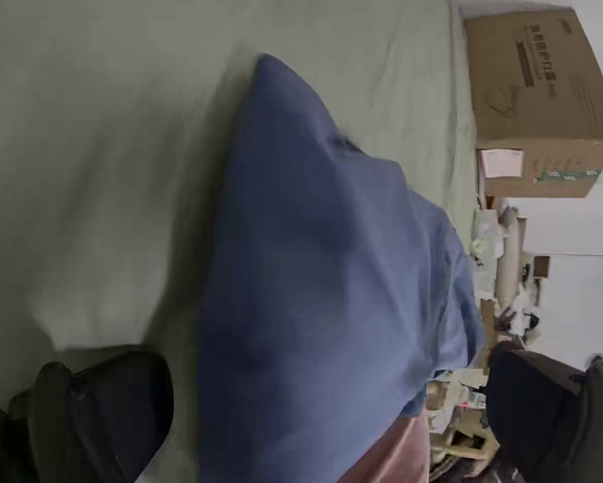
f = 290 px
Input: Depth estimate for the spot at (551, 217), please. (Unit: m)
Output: The spot at (551, 217) sits about 1.908m away.
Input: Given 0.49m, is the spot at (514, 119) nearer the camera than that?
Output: Nope.
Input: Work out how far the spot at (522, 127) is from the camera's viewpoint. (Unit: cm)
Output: 65.7cm or so.
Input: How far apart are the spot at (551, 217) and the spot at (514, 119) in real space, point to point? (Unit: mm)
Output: Just about 1964mm.
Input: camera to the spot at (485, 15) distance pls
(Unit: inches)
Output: I'd say 29.6in.
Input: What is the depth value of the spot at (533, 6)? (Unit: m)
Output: It's 0.608m away.
